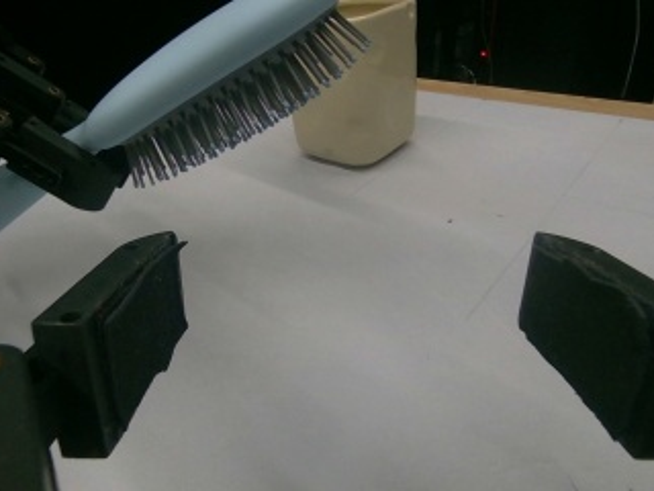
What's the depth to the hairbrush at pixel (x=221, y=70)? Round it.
16 cm
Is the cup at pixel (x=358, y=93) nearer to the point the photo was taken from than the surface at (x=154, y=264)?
nope
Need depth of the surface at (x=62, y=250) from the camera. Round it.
29 cm
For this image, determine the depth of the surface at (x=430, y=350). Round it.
20 cm
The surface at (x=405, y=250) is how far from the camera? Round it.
26 cm
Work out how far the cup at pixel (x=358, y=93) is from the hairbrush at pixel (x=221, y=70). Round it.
16 cm
